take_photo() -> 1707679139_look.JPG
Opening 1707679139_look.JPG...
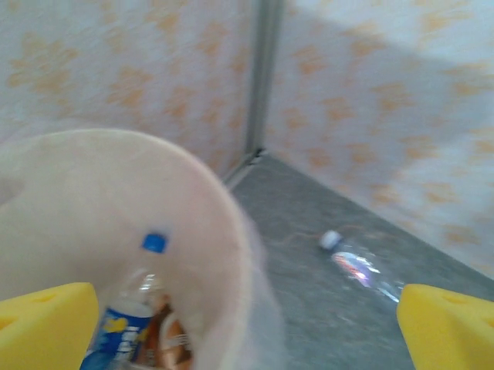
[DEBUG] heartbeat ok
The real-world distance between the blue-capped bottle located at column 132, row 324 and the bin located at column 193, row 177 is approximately 216 mm.
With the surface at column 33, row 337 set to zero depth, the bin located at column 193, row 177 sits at 203 mm.
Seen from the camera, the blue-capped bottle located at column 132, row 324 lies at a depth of 362 mm.
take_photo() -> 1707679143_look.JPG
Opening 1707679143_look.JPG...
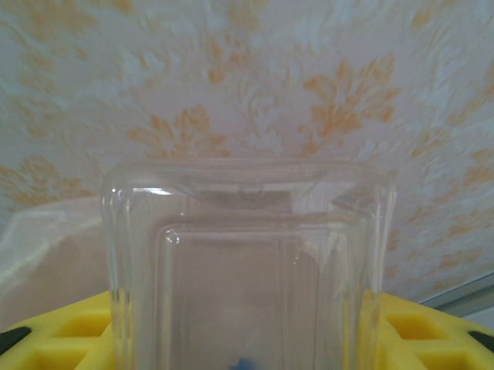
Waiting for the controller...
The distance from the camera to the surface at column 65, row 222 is 153 mm.
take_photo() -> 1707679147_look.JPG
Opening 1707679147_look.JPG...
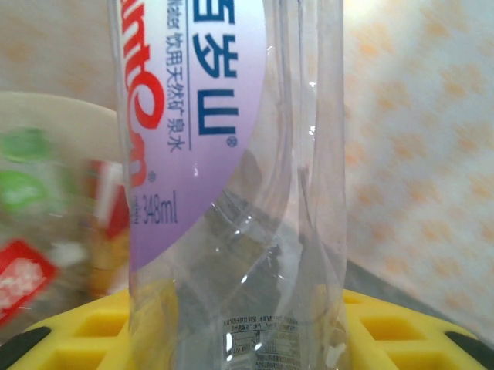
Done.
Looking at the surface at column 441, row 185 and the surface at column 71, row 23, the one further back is the surface at column 441, row 185.
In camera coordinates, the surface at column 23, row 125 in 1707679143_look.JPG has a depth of 145 mm.
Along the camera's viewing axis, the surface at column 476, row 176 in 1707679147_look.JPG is 500 mm out.
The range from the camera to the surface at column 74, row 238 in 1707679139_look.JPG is 355 mm.
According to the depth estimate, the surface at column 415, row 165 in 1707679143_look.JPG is 208 mm from the camera.
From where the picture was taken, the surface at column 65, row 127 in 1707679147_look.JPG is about 344 mm away.
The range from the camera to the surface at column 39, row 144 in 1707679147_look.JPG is 332 mm.
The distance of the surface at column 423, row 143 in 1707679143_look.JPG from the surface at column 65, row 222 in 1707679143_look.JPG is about 213 mm.
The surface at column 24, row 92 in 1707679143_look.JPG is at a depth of 133 mm.
